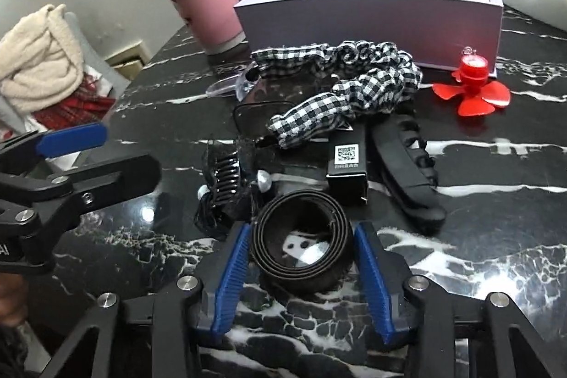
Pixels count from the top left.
End to end, the small black box at pixel column 348, row 164 spans about 1.5 inches.
The real width of the small black box at pixel column 348, row 164 is roughly 0.7 inches.
Along the camera's viewing axis, the coiled black belt at pixel column 297, row 209 is 5.1 inches out.
